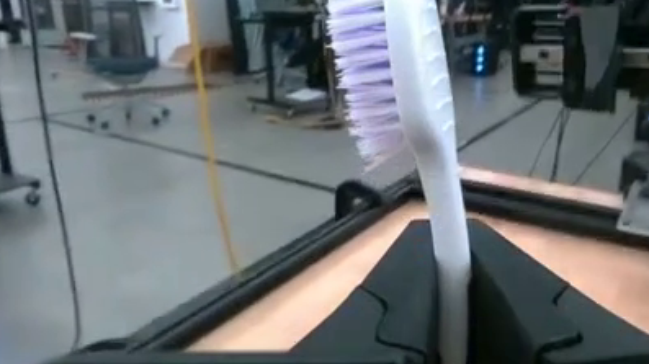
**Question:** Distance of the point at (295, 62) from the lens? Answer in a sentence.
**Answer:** The range from the camera to the point at (295, 62) is 5.44 metres.

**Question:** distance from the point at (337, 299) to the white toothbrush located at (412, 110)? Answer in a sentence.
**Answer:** The Euclidean distance from the point at (337, 299) to the white toothbrush located at (412, 110) measures 0.47 metres.

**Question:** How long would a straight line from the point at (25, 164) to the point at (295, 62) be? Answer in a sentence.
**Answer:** distance from the point at (25, 164) to the point at (295, 62) is roughly 2.65 metres

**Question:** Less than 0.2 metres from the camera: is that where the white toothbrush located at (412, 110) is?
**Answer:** yes

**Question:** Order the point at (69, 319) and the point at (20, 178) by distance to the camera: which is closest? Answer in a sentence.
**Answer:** Out of the point at (69, 319) and the point at (20, 178), closest to the camera is the point at (69, 319).

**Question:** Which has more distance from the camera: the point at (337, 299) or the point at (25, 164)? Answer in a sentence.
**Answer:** Of the point at (25, 164) and the point at (337, 299), the one with the larger depth is the point at (25, 164).

